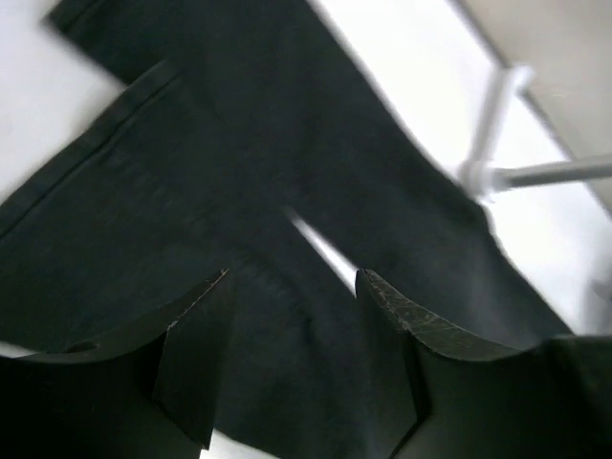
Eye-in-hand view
The photo places the point at 247,53 at a depth of 33.1 centimeters.
Relative to the point at 23,79, the point at 441,49 is further back by 22.3 centimeters.
Comparing the point at 416,117 with the point at 99,76, the object at greater depth is the point at 416,117.
The camera sees the point at 484,78 at a depth of 51.8 centimeters.
